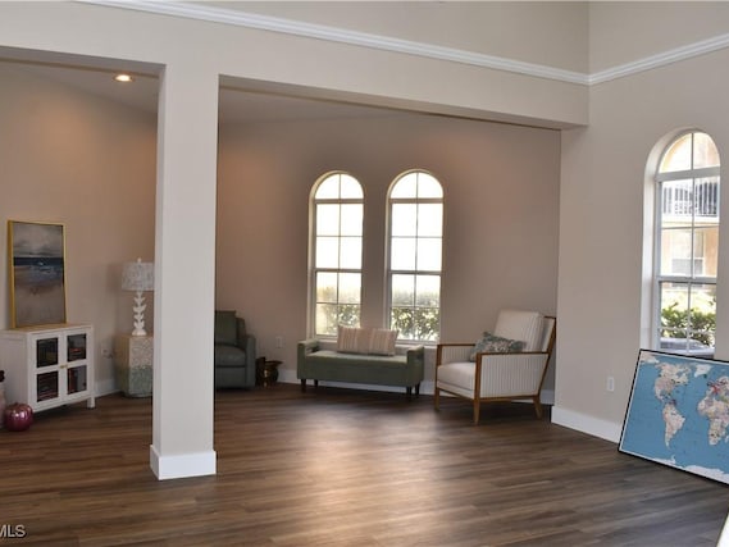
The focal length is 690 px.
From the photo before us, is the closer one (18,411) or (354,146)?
(18,411)

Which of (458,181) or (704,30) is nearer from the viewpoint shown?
(704,30)

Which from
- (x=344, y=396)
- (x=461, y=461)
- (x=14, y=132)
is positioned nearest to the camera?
(x=461, y=461)

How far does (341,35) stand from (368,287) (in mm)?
3405

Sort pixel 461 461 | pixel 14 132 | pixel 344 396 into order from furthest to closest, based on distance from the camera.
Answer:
pixel 344 396, pixel 14 132, pixel 461 461

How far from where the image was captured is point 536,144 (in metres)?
6.90

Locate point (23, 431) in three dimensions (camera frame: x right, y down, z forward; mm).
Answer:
(-2659, 1230, 5329)

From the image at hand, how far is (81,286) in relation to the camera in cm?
655

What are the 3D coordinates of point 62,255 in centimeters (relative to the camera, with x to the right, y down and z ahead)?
(-276, -16, 625)

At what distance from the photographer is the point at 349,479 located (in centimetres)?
437

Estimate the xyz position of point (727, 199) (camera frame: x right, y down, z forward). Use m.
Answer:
(2.42, -0.50, 4.68)

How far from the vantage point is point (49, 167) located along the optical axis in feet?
20.1

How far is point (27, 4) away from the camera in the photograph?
151 inches

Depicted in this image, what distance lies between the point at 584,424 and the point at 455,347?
1426 millimetres

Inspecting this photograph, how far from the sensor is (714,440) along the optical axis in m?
4.57

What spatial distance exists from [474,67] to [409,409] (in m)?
3.16

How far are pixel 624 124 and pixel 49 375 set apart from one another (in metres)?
5.10

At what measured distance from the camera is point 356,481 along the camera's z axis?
14.3ft

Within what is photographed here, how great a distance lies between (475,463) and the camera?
15.8ft

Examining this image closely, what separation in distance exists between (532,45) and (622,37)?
2.33 ft

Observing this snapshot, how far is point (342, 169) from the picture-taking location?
7.64 meters

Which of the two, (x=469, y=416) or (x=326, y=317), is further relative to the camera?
(x=326, y=317)

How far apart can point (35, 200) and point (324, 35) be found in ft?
10.2
